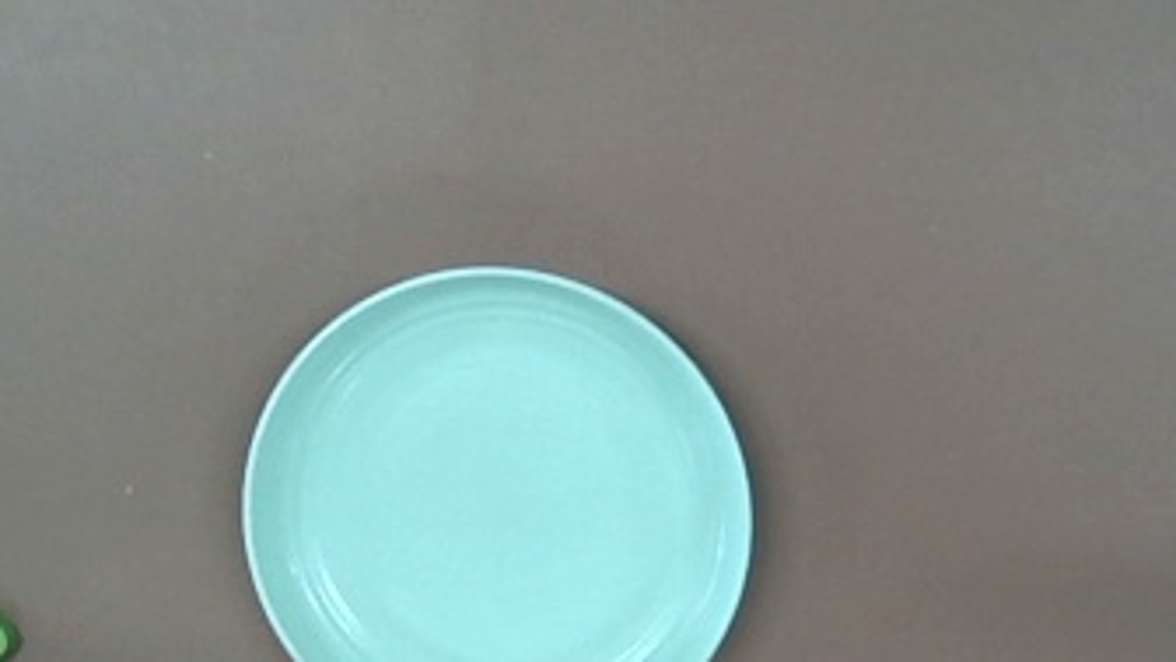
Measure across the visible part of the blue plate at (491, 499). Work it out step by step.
Actual size ~ 19.9 cm
Edges: (243, 516), (750, 516)
Size in the image = 750 - 243 = 507 px
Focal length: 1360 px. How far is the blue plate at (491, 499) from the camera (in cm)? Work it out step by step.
Depth = focal length * actual size / size in the image = 1360 * 19.9 / 507 = 53.4 cm
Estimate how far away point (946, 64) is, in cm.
50.8
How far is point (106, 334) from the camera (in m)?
0.545
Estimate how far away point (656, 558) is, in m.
0.543
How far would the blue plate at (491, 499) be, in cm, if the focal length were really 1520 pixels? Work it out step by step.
Depth = focal length * actual size / size in the image = 1520 * 19.9 / 507 = 59.7 cm
